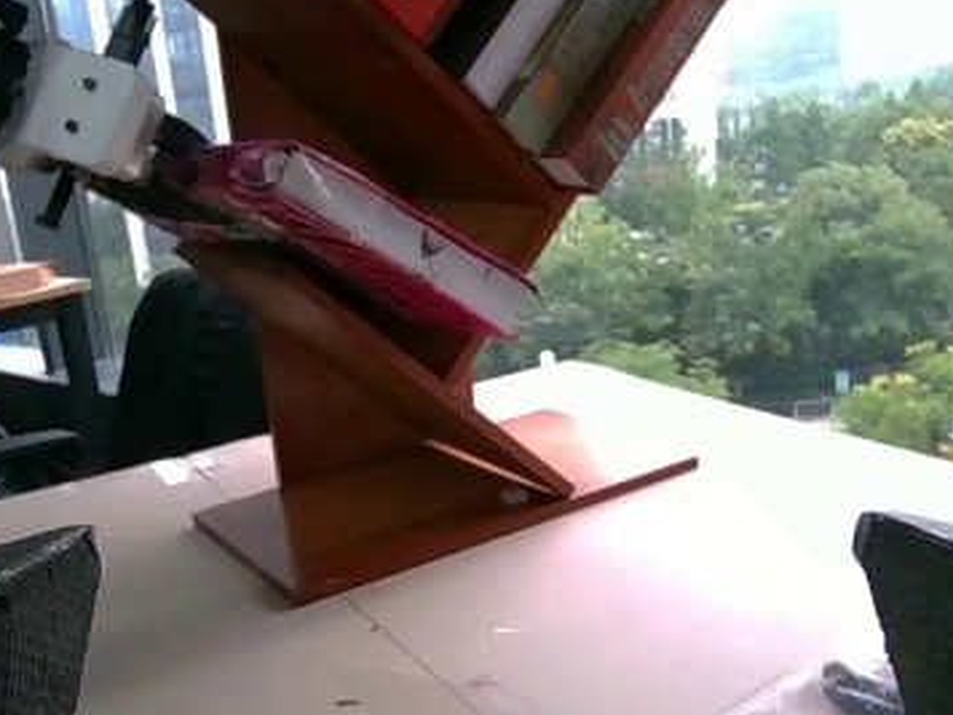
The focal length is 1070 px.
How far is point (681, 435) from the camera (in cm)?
64.1
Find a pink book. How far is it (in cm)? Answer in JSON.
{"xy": [279, 191], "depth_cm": 40.5}
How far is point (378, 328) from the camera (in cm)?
54.8
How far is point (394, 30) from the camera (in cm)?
46.0
